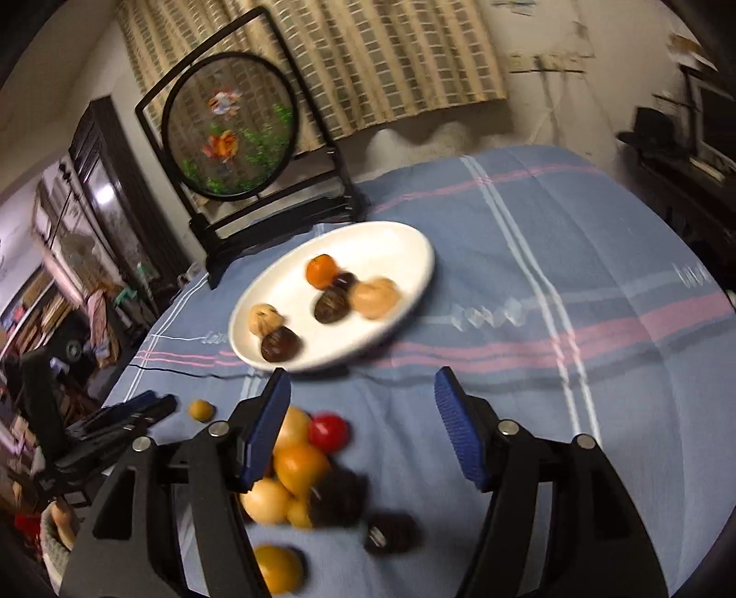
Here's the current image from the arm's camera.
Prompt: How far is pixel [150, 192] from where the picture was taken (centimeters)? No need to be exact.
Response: 124 centimeters.

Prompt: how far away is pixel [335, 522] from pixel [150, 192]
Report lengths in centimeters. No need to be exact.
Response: 185 centimeters.

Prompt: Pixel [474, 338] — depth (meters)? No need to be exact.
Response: 0.22 meters.

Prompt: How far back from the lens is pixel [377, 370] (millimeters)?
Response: 235 millimeters.

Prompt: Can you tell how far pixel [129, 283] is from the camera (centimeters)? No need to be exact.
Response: 148 centimeters.

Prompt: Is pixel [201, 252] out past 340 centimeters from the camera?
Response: No.

